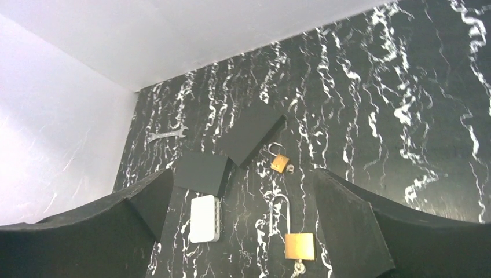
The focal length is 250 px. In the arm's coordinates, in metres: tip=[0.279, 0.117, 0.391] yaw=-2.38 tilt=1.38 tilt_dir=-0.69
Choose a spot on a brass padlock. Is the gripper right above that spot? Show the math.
Brass padlock: at (299, 241)
Going straight down, the gripper lands at: (350, 234)
Offset right in the picture ≈ -0.092 m
Offset up in the picture ≈ -0.007 m
Picture right, in the arm's axes = (cos(yaw), sin(yaw)) = (cos(-2.38), sin(-2.38)) = (-0.724, -0.690)
Picture up, in the arm's axes = (-sin(yaw), cos(yaw)) = (0.690, -0.724)
Move = offset right · picture right + offset up · picture up = -0.092 · (-0.724, -0.690) + (-0.007) · (0.690, -0.724) = (0.062, 0.069) m
Goal = tip + move = (0.279, 0.117) + (0.062, 0.069) = (0.341, 0.186) m
Distance to move = √(0.062² + 0.069²) = 0.093 m
Lined up (within 0.02 m)? 0.093 ≥ 0.02, so no
